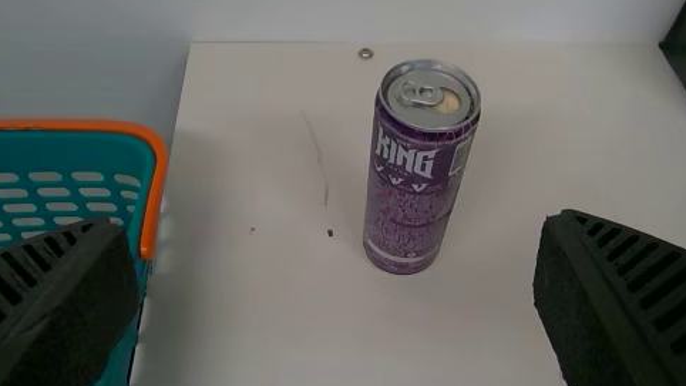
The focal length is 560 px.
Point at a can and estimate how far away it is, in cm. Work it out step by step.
Position in the image: (426, 103)
Endpoints: (370, 155), (461, 178)
Size in pixels = √((461 − 370)² + (178 − 155)²) = 94 px
True size ≈ 5.3 cm
Distance = focal length × true size / size in pixels = 560 × 5.3 / 94 = 31.6 cm
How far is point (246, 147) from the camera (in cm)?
46.0
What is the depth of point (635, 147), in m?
0.488
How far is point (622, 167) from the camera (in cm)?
47.4
